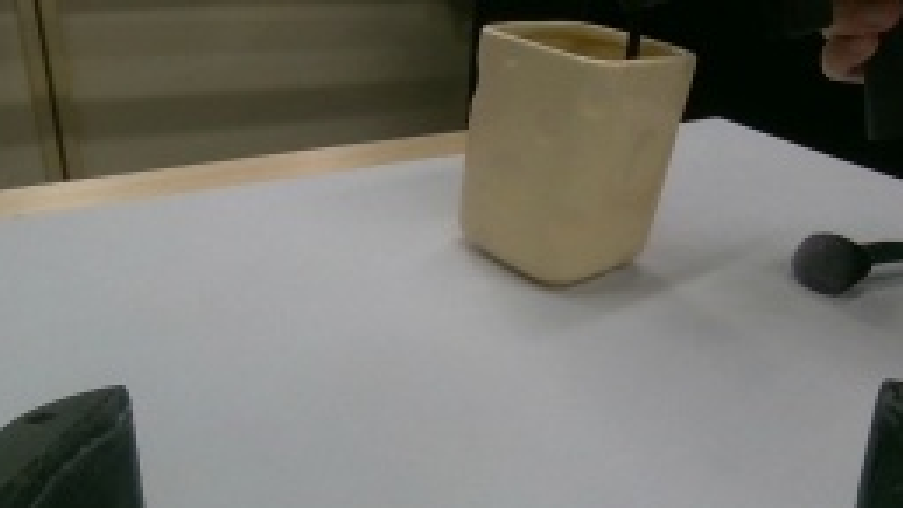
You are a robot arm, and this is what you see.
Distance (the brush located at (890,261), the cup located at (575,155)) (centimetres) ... 20.6
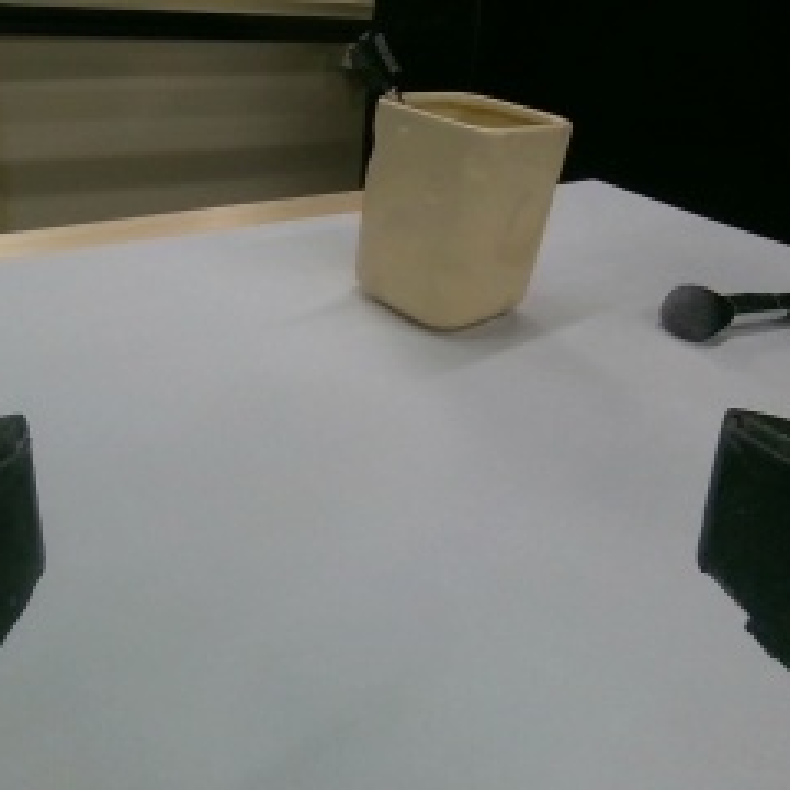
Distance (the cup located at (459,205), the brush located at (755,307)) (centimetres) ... 21.1
